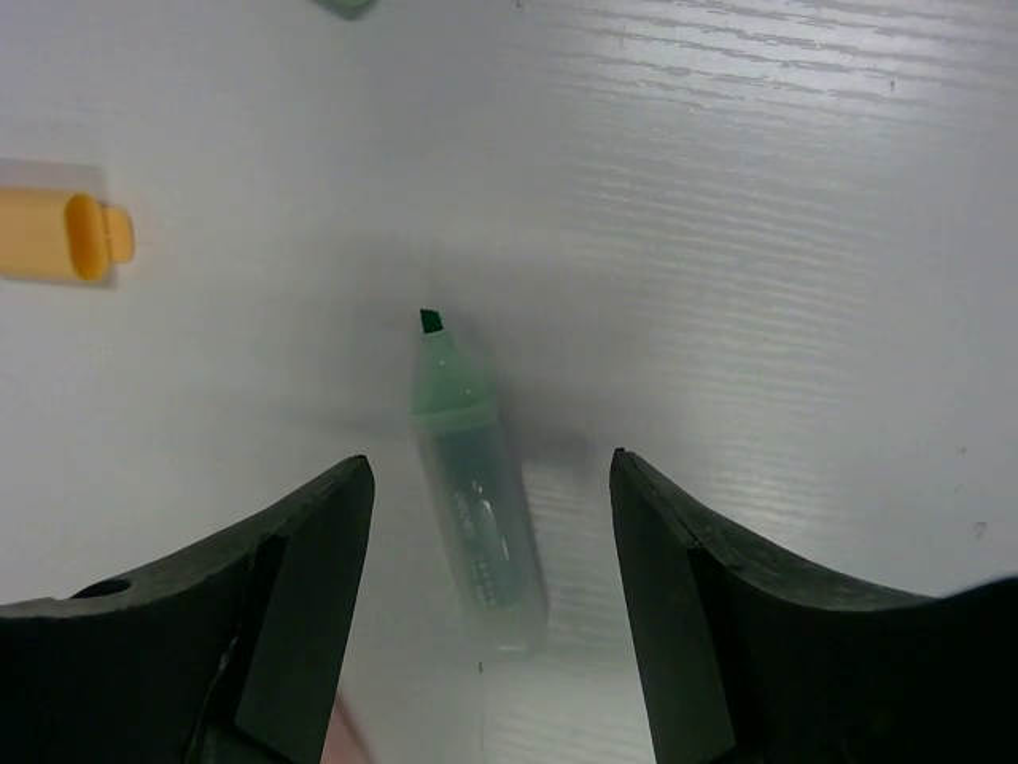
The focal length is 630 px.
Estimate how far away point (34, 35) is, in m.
0.160
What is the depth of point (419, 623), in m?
0.198
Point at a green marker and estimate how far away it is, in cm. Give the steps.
Location: (471, 468)
Opposite edges: (432, 492), (519, 470)
Span in pixels = √((519 − 432)² + (492 − 470)²) = 90 px
Physical span ≈ 2.5 cm
Depth = focal length × physical span ÷ span in pixels = 630 × 2.5 ÷ 90 = 17.5 cm
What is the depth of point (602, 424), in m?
0.172
